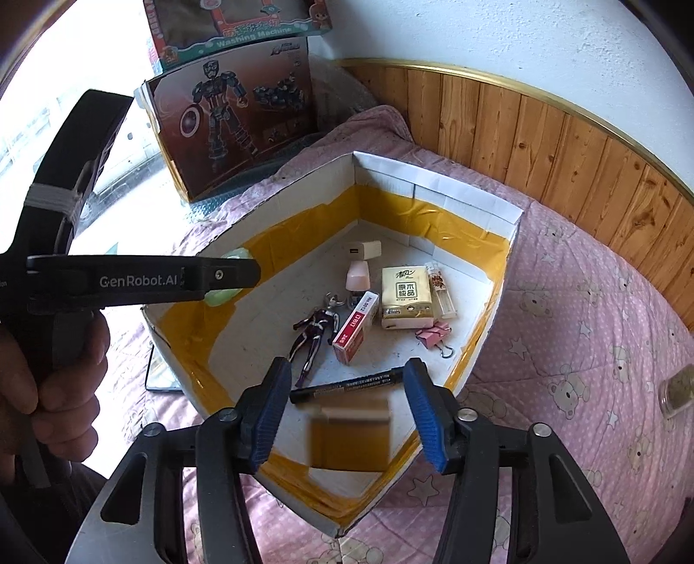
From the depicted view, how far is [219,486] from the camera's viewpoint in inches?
1.82

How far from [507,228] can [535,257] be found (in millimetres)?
150

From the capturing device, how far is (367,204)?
14.07 inches

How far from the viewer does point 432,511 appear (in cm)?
16.7

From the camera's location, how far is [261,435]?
0.238ft

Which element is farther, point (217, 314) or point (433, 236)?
point (433, 236)

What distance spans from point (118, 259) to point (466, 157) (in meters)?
0.636

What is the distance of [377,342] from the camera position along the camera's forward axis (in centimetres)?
27.7

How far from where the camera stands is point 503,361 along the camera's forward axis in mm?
247

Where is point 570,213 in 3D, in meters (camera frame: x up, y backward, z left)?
(0.162, -0.379, -0.451)

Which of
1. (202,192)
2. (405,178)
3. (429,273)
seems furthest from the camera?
(202,192)

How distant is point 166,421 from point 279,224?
261 mm

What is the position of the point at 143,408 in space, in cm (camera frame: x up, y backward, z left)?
(-14.2, -23.8, 25.2)

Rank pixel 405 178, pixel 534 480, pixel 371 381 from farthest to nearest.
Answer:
1. pixel 405 178
2. pixel 371 381
3. pixel 534 480

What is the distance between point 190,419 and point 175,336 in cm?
9.9

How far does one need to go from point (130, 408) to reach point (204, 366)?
0.471 feet

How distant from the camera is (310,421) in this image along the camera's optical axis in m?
0.230

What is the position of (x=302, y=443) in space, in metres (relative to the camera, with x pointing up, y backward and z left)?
(-0.137, -0.217, 0.040)

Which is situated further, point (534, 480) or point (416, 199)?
point (416, 199)

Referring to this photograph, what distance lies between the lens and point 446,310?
0.291 meters

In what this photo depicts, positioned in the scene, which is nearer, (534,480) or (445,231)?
(534,480)

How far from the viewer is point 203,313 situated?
242 millimetres

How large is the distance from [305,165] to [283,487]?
1.886ft
